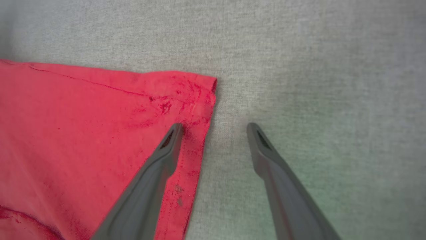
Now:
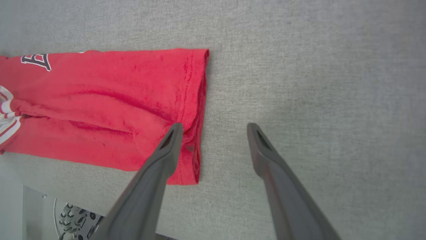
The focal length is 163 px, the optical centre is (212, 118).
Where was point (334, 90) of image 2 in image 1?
out of view
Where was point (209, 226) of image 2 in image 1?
out of view
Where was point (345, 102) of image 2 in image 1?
out of view
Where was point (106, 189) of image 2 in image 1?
out of view
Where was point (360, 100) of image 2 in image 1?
out of view
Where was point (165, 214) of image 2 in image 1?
out of view
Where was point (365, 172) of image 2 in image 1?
out of view
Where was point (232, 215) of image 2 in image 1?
out of view
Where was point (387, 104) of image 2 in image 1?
out of view
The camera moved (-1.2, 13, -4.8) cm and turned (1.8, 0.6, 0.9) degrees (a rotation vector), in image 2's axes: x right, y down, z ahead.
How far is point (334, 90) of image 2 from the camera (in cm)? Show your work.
Same point in image 1: out of view, so can't triangulate
Estimated depth ≈ 12.9 cm
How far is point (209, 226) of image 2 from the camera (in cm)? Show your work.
Same point in image 1: out of view, so can't triangulate
Estimated depth ≈ 16.3 cm
